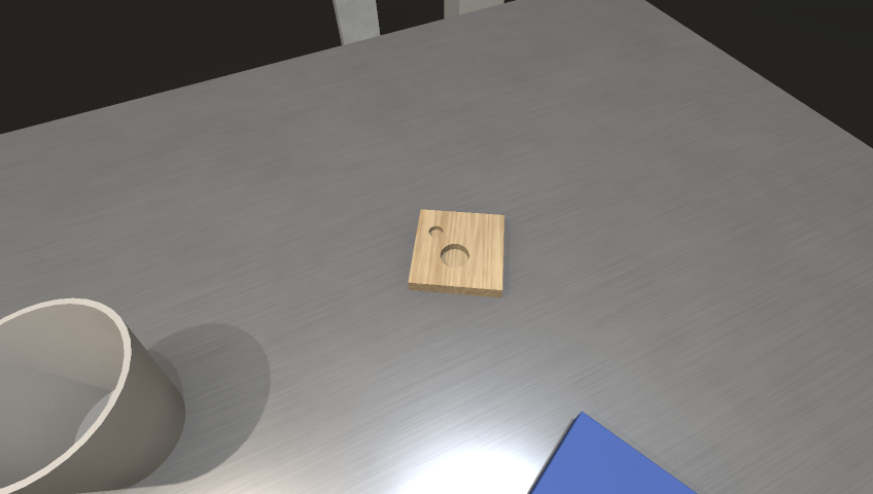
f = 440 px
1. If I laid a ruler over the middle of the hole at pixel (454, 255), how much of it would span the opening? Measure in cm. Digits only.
2.0
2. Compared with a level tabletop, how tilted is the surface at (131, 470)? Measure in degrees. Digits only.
80
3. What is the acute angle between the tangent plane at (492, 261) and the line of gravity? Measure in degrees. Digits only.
90
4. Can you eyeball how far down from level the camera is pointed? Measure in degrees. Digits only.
55
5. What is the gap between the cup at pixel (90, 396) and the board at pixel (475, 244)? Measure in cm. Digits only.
14.6
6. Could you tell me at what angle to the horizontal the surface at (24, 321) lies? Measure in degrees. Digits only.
80
